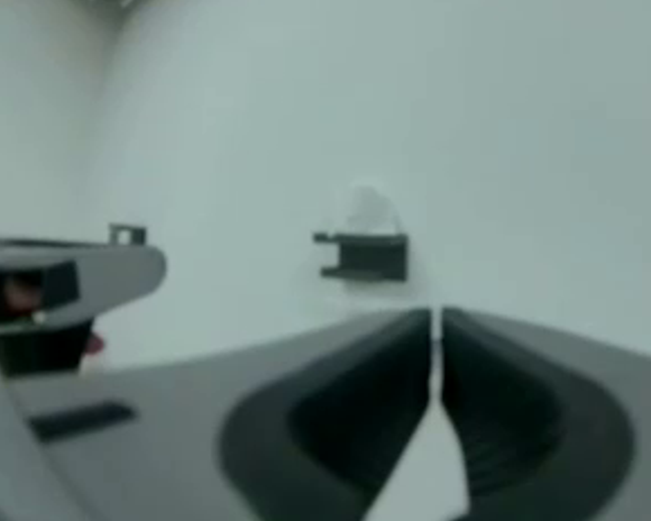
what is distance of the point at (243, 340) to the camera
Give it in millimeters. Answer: about 1008 mm
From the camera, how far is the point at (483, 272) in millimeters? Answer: about 580 mm
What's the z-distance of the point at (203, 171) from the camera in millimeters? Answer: about 1145 mm
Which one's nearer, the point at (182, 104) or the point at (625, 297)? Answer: the point at (625, 297)
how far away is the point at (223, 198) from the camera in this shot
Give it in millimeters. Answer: about 1061 mm
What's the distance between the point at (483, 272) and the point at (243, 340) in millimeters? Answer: about 689 mm
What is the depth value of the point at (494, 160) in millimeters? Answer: about 547 mm
